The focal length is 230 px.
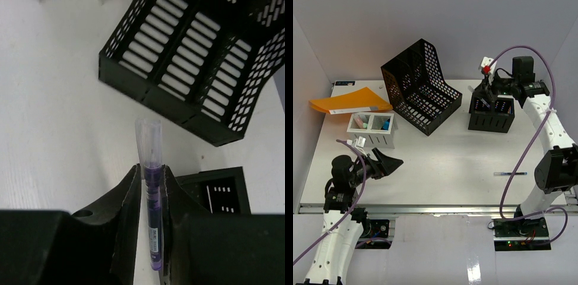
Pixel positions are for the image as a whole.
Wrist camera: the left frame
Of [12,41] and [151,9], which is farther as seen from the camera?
[151,9]

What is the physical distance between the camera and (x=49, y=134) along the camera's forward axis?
387 mm

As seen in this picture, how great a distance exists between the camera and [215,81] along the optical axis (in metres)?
0.461

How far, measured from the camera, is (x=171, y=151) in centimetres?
42.0

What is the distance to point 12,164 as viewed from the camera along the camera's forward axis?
0.369 metres

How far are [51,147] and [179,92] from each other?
245 millimetres

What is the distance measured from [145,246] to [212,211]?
0.125 metres

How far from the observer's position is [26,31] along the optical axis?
16.11 inches

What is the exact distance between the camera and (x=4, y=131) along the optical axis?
0.375 meters

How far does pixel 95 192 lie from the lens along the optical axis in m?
0.384

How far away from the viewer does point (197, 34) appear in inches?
18.51

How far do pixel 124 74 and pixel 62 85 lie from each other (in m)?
0.120

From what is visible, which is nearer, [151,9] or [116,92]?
[116,92]

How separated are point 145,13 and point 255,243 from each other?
0.496 m

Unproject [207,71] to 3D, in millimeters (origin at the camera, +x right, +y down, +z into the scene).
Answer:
(130, -142, 458)

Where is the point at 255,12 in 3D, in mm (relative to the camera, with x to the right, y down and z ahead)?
(217, -250, 429)

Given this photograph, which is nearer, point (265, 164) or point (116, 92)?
point (116, 92)

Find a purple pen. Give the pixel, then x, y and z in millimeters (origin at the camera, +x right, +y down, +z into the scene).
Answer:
[153,196], at (7, 33, 142)
